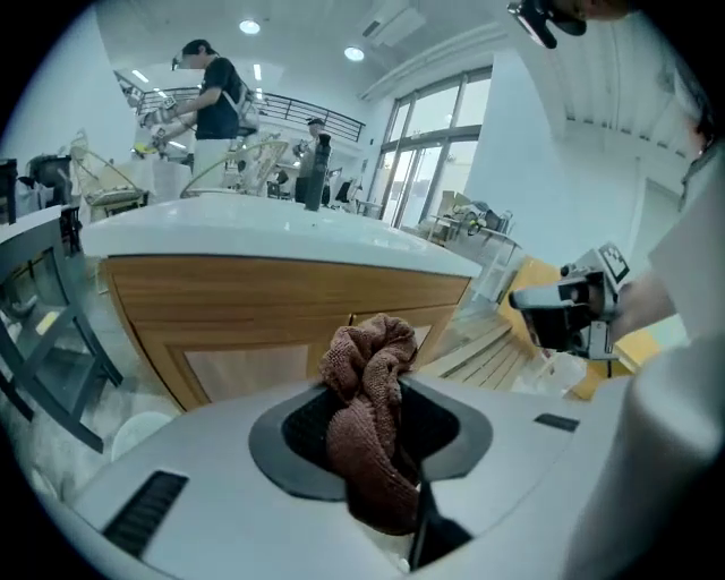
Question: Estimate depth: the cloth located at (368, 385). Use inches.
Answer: About 3.7 in.

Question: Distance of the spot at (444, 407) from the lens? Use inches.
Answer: That's 2.5 in.

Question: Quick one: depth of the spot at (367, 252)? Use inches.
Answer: Around 7.4 in.

